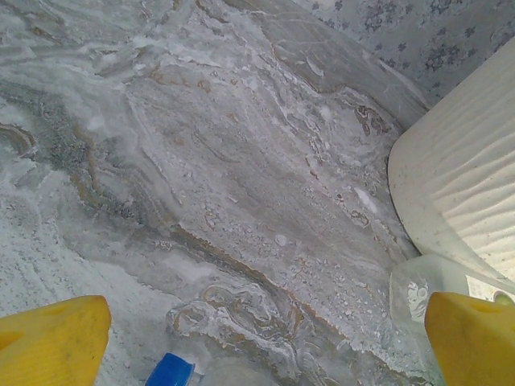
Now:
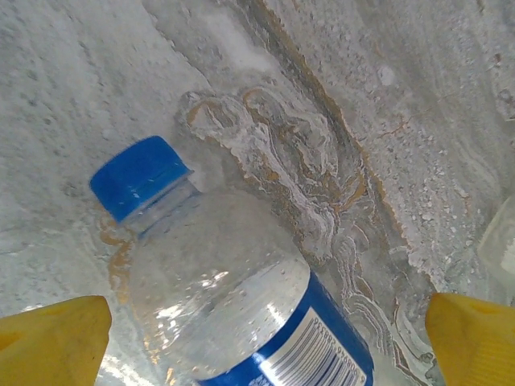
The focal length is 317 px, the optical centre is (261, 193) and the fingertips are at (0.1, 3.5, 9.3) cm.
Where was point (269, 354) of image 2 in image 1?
out of view
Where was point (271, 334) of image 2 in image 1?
out of view
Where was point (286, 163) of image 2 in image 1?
[245, 324]
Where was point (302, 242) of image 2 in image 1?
[278, 372]
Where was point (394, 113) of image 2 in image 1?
[296, 259]
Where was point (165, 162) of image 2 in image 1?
[178, 369]
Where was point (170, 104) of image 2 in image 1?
[161, 324]
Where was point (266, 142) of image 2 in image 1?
[227, 317]
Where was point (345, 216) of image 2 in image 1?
[297, 339]
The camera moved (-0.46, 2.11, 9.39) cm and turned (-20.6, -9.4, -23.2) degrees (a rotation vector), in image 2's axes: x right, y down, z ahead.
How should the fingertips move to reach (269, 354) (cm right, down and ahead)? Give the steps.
Same point in image 1: out of view, so can't triangulate
Depth ≈ 9.8 cm
Right of the camera = (x - centre x) * depth / focal length = (269 - 261) * 9.8 / 317 = 0.2 cm
Down from the camera = (y - centre y) * depth / focal length = (354 - 193) * 9.8 / 317 = 5.0 cm
From the fingertips = (right, down, depth) - fingertips = (0.2, 5.0, 9.8) - (0.1, 3.5, 9.3) = (0.1, 1.5, 0.5) cm
Between the fingers? maybe
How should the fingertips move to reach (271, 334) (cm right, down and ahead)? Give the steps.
Same point in image 1: out of view, so can't triangulate
Depth ≈ 9.7 cm
Right of the camera = (x - centre x) * depth / focal length = (271 - 261) * 9.7 / 317 = 0.3 cm
Down from the camera = (y - centre y) * depth / focal length = (334 - 193) * 9.7 / 317 = 4.3 cm
From the fingertips = (right, down, depth) - fingertips = (0.3, 4.3, 9.7) - (0.1, 3.5, 9.3) = (0.2, 0.8, 0.4) cm
Between the fingers? yes
